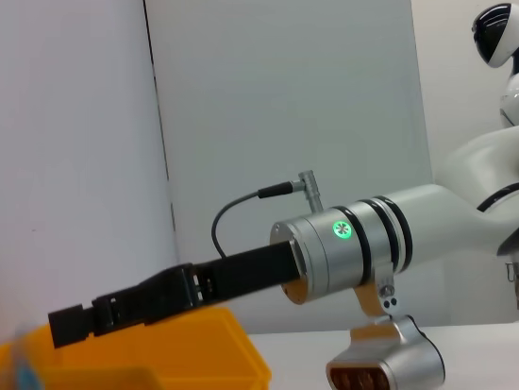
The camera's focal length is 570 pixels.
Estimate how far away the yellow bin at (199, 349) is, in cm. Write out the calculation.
Real span ≈ 20.8 cm
Edge pixels: (25, 348), (254, 348)
Span in pixels = 254 − 25 = 229 px
Distance from the camera = focal length × real span / span in pixels = 570 × 20.8 / 229 = 51.8 cm
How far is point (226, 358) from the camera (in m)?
0.51
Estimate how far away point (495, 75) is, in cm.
246.1
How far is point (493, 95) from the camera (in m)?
2.47
